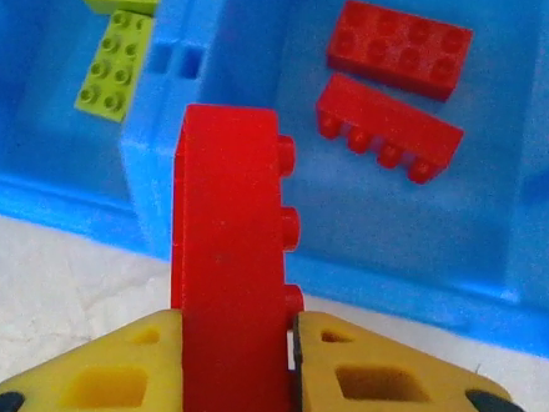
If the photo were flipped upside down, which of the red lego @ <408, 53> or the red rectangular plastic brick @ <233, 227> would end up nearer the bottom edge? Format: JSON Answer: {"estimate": "the red lego"}
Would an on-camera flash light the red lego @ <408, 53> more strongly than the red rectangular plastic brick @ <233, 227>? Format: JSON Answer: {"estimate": "no"}
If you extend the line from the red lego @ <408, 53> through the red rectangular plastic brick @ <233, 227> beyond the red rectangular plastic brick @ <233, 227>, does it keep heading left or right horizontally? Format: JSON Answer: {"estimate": "left"}
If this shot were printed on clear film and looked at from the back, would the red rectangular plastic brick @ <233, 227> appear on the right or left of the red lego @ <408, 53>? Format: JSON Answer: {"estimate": "right"}
